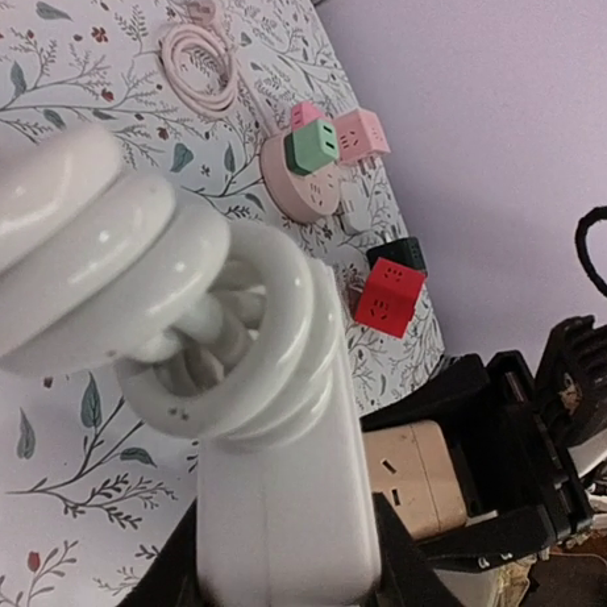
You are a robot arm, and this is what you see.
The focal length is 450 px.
Q: In this image, is the red plug near column 393, row 285 narrower than 40 mm? Reply YES or NO.
A: NO
Q: depth of the red plug near column 393, row 285
I need it in millimeters. A rough figure will do.
A: 471
Q: farther from camera: the pink cube near column 361, row 133 or the green cube near column 311, row 146?
A: pink cube
Q: How wide is the green cube near column 311, row 146, for grasping purposes in millimeters? A rough figure will do.
A: 53
